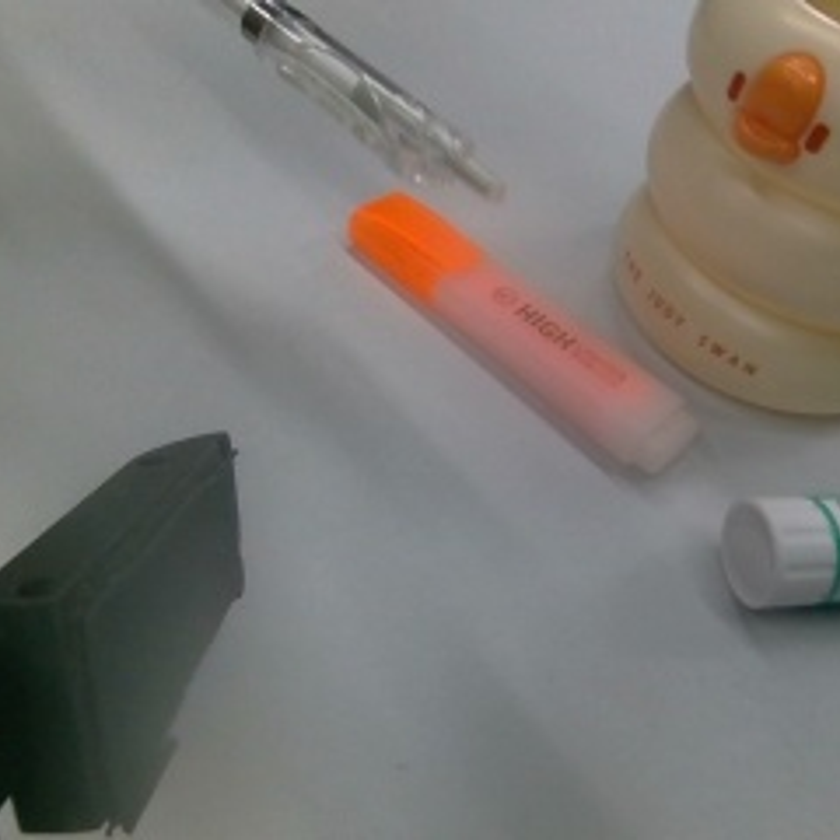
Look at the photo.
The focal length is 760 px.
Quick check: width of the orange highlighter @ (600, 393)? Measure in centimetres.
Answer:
2.3 cm
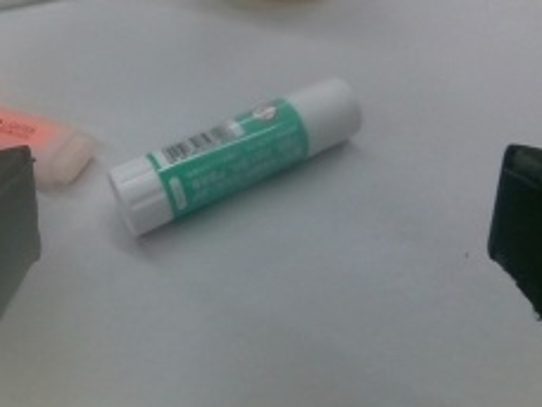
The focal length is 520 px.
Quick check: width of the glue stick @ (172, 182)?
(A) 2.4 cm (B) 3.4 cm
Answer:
A
